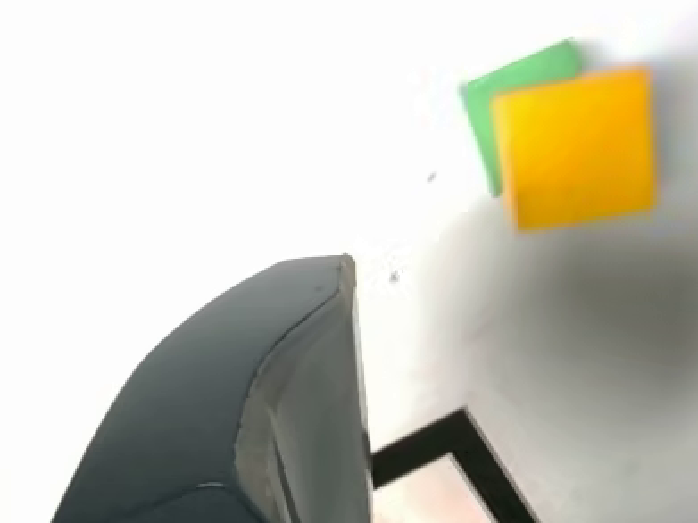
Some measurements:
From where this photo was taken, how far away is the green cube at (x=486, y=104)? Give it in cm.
23.3 centimeters

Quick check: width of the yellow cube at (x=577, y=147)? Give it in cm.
4.6 centimeters

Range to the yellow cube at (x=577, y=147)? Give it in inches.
8.4 inches

